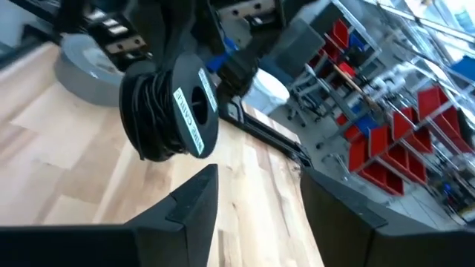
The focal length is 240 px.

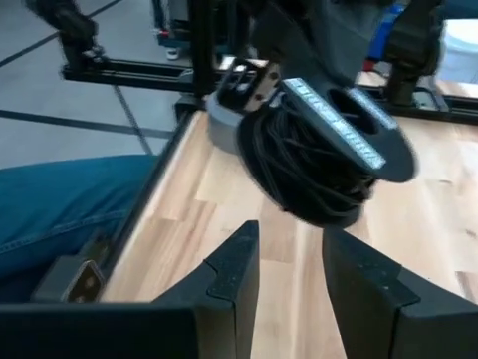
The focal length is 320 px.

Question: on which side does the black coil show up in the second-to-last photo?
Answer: Left.

